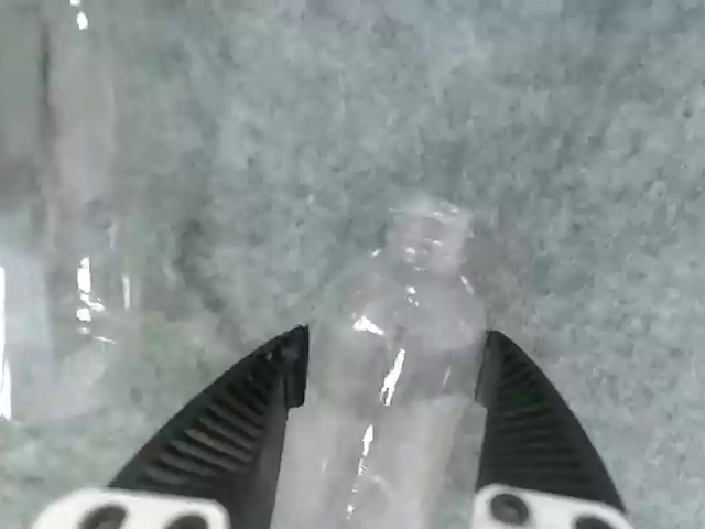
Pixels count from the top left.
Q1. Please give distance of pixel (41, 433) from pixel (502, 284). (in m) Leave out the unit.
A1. 0.141

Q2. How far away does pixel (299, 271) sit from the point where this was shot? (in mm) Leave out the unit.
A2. 137

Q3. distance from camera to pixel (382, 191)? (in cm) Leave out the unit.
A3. 13.2

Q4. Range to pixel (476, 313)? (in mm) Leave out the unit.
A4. 143

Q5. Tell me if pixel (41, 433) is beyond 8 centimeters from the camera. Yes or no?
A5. yes

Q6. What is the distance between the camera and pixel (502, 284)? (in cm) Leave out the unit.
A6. 14.2

